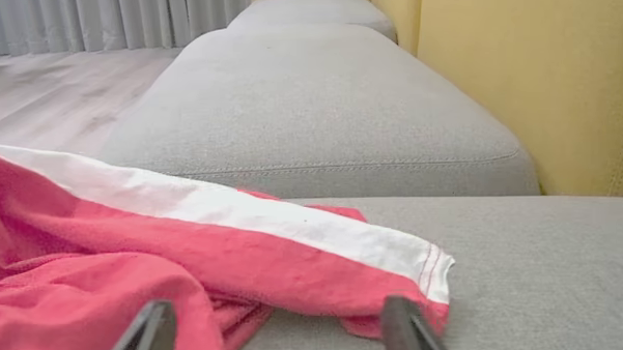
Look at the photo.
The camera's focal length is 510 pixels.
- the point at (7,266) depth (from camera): 0.226 metres
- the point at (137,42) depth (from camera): 3.690 metres
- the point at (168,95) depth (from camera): 0.806 metres
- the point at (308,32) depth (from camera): 1.273 metres
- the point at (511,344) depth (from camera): 0.235 metres
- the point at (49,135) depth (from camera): 1.886 metres
